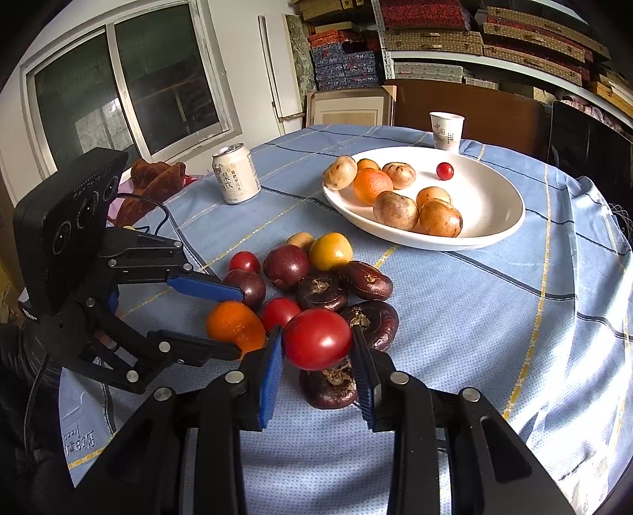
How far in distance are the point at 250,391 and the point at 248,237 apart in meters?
0.241

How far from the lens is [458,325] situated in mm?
159

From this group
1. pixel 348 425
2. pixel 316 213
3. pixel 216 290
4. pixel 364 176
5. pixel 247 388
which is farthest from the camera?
pixel 316 213

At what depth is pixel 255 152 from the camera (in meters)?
0.572

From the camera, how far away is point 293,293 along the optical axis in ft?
0.688

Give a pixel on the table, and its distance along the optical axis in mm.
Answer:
(475, 301), 171 mm

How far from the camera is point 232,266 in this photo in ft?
0.722

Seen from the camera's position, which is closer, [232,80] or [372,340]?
[372,340]

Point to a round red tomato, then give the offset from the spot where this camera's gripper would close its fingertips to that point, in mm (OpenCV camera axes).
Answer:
(317, 339), offset (-1, -7, -27)

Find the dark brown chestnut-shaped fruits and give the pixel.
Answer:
(370, 323)

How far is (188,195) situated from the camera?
46.1 centimetres

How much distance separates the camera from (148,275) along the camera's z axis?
15.0 centimetres

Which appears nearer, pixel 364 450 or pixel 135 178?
pixel 364 450

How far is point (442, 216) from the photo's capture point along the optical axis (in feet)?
0.631

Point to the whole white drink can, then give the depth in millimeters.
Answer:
(236,173), 334 millimeters

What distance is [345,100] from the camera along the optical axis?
48.30 inches

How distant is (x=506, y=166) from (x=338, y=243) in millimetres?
434

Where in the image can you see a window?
(131, 91)

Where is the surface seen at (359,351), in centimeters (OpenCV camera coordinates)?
(1.7, 3.5, 9.8)

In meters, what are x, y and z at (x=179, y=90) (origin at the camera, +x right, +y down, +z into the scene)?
(-0.818, -1.058, 0.971)

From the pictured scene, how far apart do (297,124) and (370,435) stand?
1811mm

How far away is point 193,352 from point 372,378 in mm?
107
